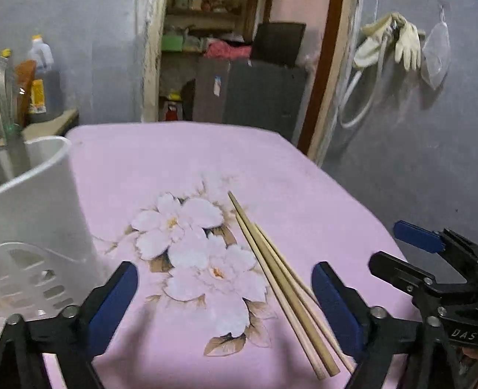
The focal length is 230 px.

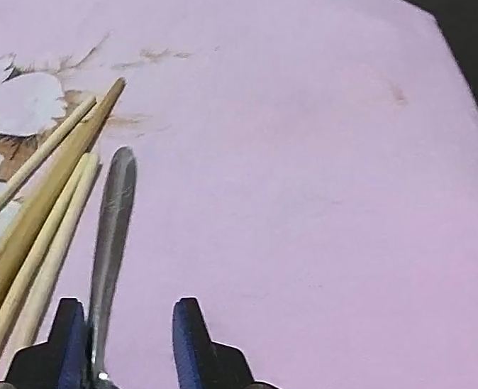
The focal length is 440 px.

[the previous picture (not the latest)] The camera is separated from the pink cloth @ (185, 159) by 337 mm.
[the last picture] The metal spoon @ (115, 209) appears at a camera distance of 157 mm.
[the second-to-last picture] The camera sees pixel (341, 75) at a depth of 770 mm.
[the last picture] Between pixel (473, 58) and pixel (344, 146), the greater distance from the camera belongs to pixel (473, 58).
